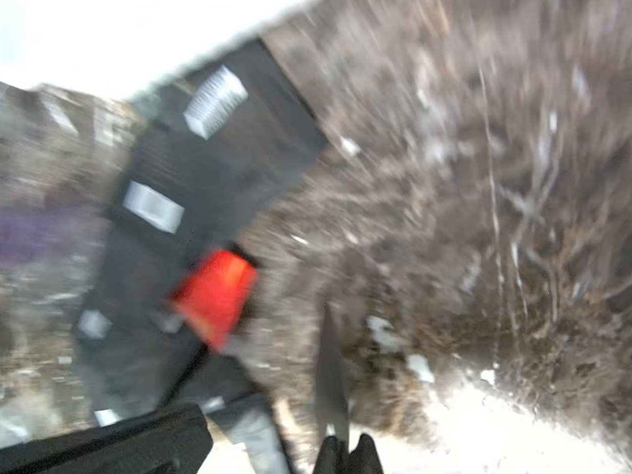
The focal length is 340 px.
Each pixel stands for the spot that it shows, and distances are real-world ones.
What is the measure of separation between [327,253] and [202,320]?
0.088m

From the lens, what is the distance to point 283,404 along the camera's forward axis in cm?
18.8

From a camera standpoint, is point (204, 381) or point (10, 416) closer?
point (204, 381)

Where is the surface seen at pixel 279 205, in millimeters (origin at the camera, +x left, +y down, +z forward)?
(19, -16, 187)

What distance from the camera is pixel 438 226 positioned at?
0.140 metres

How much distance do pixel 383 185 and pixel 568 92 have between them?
0.074 meters

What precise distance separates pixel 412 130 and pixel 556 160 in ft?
0.184

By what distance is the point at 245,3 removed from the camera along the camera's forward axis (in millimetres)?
161

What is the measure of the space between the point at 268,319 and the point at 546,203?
145 millimetres

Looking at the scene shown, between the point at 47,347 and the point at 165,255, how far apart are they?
0.254 m

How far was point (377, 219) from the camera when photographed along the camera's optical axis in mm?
155

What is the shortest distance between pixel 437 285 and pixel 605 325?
5.9 centimetres

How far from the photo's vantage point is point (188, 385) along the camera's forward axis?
217 millimetres

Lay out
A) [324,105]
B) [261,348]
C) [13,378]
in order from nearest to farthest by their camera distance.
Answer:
[324,105]
[261,348]
[13,378]

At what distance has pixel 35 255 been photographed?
362 millimetres

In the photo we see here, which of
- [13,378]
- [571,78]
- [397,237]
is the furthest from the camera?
[13,378]

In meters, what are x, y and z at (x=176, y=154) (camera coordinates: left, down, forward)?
(0.080, -0.044, 0.207)

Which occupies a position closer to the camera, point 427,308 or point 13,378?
point 427,308

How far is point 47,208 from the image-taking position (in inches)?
13.54

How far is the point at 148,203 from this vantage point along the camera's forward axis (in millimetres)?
212

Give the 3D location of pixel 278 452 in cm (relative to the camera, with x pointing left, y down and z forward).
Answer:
(2.1, 11.5, 19.1)

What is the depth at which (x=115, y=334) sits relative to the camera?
0.250 meters

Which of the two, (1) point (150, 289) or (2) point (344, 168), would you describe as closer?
(2) point (344, 168)
